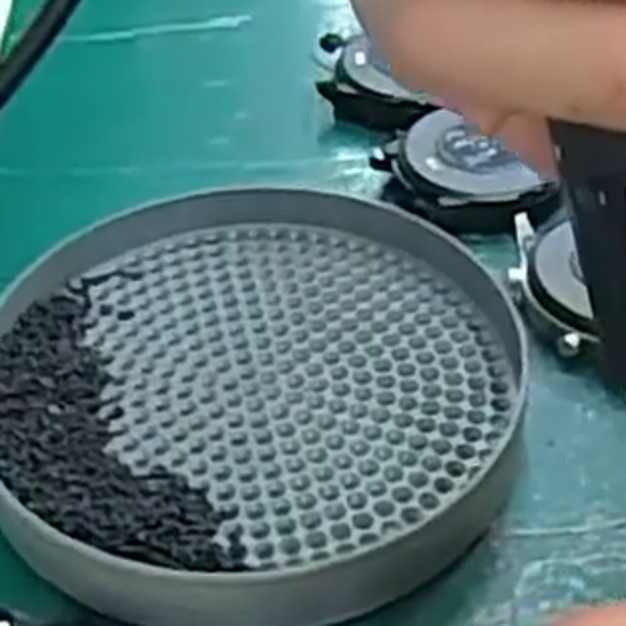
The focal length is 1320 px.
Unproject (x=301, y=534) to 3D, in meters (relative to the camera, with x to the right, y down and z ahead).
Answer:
(-0.002, 0.042, 0.251)

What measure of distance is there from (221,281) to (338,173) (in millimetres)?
63

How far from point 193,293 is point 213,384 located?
0.098 feet

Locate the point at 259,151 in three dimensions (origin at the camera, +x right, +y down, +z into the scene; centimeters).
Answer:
(-1.5, -4.5, 36.3)

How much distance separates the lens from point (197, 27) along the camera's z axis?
40.9cm

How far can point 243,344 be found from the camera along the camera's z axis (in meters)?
0.290

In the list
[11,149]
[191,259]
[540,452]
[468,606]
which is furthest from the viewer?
[11,149]

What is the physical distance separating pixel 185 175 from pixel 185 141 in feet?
0.052

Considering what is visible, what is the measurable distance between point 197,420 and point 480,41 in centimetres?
14.1

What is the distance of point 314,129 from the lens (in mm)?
374

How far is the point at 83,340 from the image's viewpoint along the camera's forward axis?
291mm

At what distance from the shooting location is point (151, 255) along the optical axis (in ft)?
1.028

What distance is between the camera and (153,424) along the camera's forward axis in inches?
10.76

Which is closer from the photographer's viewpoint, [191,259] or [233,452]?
[233,452]

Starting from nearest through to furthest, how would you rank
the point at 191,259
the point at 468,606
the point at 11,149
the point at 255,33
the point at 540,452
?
1. the point at 468,606
2. the point at 540,452
3. the point at 191,259
4. the point at 11,149
5. the point at 255,33

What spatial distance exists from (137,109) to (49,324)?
104mm

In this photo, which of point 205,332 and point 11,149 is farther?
point 11,149

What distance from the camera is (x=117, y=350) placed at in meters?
0.290

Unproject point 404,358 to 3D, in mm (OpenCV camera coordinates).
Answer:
(20, 10, 284)

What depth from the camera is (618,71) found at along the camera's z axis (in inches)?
5.68

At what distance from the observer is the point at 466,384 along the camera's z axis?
0.912ft

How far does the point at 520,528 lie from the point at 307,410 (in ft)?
0.164
